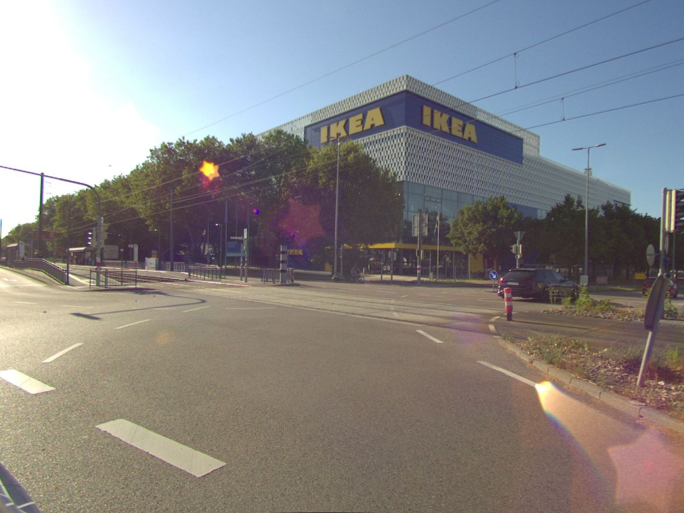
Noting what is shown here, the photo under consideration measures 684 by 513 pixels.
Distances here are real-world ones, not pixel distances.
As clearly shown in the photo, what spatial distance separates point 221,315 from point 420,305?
708cm

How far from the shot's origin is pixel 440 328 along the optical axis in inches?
383

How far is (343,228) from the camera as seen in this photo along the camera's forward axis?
165ft

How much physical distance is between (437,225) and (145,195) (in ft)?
149

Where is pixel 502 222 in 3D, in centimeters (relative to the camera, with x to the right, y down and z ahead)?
(2000, -409, 5401)

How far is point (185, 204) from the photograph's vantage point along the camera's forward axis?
5990 cm

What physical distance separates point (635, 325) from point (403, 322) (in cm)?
561

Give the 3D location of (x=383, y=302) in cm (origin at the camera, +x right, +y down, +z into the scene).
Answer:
(158, 170, 1640)

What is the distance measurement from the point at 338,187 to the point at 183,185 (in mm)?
32862

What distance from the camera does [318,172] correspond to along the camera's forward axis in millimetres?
52178

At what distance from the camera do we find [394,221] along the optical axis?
55334 millimetres

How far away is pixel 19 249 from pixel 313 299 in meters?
45.7

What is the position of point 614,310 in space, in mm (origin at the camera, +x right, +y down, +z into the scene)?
(8102, 1563, 12951)

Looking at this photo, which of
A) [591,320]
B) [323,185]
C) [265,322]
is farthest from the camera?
[323,185]

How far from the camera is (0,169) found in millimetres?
20474

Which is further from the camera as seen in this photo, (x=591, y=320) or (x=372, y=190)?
(x=372, y=190)

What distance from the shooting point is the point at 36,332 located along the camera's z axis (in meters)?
8.96

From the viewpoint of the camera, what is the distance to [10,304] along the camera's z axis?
1520 cm

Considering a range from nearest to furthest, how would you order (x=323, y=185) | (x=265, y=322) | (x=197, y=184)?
(x=265, y=322) < (x=323, y=185) < (x=197, y=184)

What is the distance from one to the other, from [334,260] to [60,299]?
3625cm

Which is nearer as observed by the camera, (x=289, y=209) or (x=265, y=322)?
(x=265, y=322)

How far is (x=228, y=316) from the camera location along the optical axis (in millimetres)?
11413

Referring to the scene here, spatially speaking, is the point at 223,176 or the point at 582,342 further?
the point at 223,176
